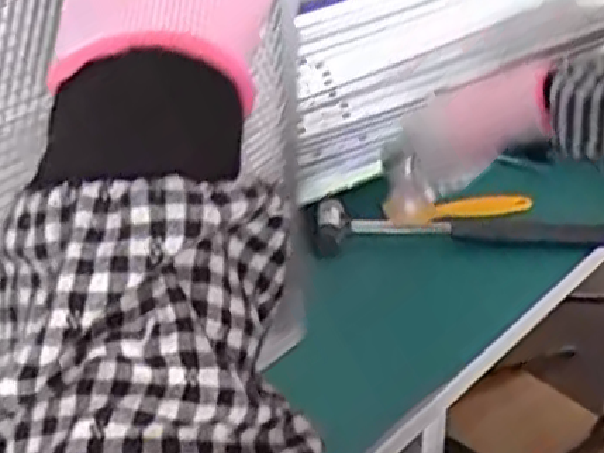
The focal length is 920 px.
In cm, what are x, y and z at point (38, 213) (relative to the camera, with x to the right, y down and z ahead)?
(-7.4, -0.4, 25.6)

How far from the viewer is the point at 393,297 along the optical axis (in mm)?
725

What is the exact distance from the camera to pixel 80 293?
23.4 centimetres

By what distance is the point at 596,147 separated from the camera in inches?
22.32

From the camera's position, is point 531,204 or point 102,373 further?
point 531,204

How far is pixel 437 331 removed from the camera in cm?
73.9

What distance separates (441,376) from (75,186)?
21.44 inches

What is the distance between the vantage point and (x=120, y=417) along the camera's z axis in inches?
9.04

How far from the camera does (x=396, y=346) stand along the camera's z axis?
2.388 ft

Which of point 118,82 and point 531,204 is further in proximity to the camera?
point 531,204

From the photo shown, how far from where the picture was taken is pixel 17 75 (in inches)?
12.28

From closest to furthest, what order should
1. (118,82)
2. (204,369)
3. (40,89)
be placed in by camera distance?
(204,369) < (118,82) < (40,89)

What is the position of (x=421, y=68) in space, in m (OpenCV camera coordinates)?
(0.109, -0.145, 0.845)

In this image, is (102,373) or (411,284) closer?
(102,373)

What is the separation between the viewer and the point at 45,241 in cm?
25.2

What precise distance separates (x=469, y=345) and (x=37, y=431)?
0.547 metres

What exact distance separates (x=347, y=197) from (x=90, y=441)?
1.819 ft

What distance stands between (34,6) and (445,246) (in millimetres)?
495

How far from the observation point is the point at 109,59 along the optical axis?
265mm

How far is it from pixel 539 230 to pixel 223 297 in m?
0.569

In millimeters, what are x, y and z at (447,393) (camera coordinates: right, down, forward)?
(97, 112, 620)

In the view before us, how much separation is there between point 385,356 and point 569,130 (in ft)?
0.809

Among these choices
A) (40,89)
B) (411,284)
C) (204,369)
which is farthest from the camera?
(411,284)
